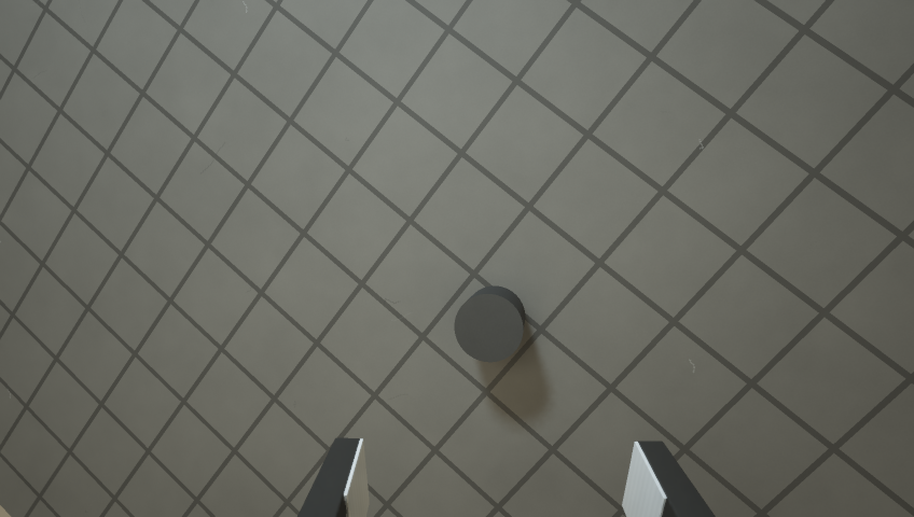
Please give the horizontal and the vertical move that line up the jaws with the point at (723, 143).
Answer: Shift 0.119 m to the right and 0.070 m up.
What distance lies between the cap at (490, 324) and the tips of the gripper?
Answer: About 0.096 m straight-line.
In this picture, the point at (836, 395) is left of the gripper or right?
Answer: Right!
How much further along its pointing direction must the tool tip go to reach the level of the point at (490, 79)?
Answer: The point at (490, 79) is 0.163 m ahead.
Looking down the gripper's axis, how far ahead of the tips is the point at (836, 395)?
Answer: That'd be 0.086 m.
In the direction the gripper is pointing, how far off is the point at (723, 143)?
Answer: 0.131 m.
